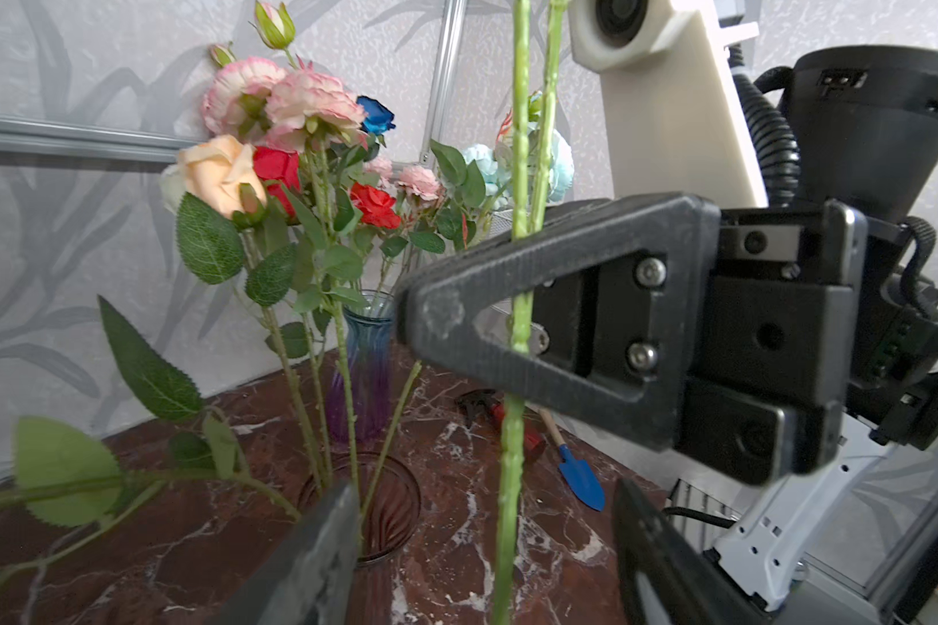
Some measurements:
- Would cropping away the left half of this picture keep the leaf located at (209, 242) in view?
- No.
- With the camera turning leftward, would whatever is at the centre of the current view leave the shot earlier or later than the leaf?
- Earlier.
